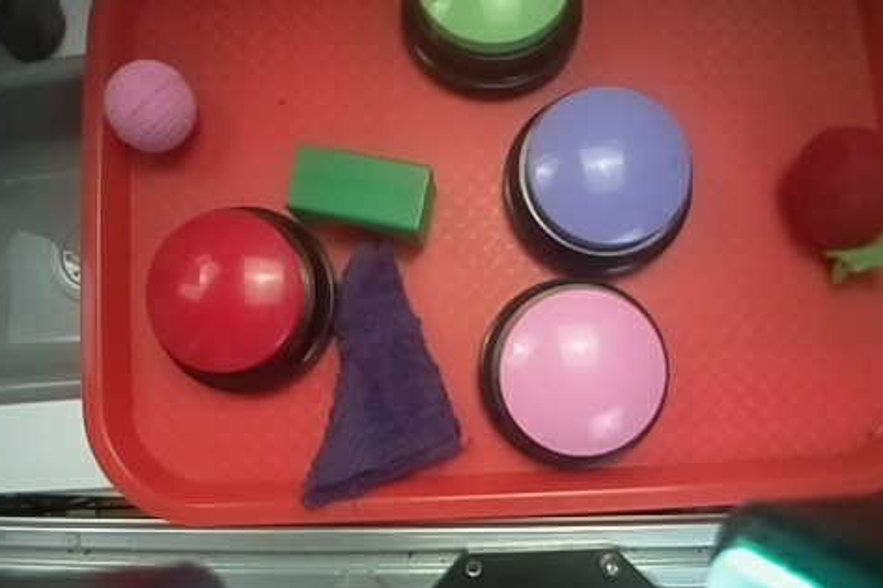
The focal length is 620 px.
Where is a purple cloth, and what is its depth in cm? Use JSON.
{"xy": [379, 383], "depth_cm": 27.7}
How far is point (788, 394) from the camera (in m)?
0.29
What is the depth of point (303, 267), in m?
0.27
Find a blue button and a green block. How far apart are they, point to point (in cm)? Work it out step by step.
Blue button: pixel (602, 174), depth ≈ 26.3 cm
Green block: pixel (361, 193), depth ≈ 26.2 cm
Gap across the image ≈ 10.4 cm
Depth gap = 26.3 − 26.2 = 0.1 cm
Straight-line distance = √(gap across the image² + depth gap²) = √(10.4² + 0.1²) = 10.4 cm
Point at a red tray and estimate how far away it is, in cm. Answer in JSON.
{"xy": [738, 467], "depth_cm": 28.6}
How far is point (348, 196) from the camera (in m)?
0.26
